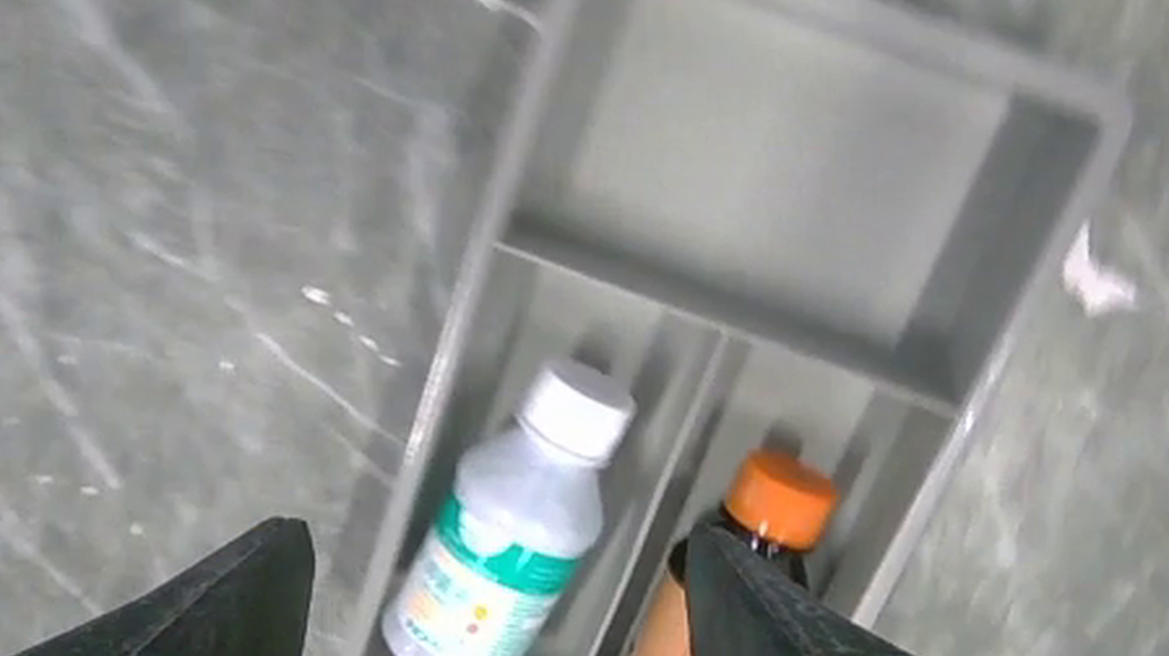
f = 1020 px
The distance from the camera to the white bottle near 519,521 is 0.29 metres.
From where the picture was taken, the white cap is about 0.28 metres away.
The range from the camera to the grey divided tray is 0.29 metres.
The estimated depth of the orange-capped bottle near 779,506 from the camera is 0.28 metres.
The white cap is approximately 0.03 metres in width.
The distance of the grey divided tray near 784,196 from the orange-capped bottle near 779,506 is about 0.09 metres.
